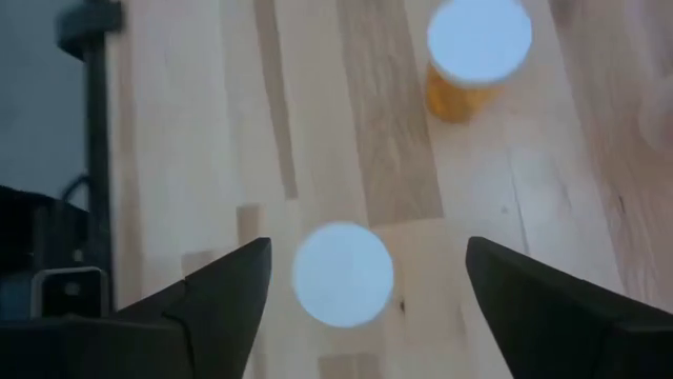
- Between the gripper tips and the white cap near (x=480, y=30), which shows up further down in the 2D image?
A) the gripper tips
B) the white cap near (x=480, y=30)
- A) the gripper tips
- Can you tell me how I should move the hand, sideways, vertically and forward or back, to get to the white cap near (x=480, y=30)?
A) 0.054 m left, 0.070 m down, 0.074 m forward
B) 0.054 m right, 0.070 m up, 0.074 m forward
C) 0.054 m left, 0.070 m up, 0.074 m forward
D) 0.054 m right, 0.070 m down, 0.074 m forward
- B) 0.054 m right, 0.070 m up, 0.074 m forward
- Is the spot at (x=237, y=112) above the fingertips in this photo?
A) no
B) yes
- B) yes
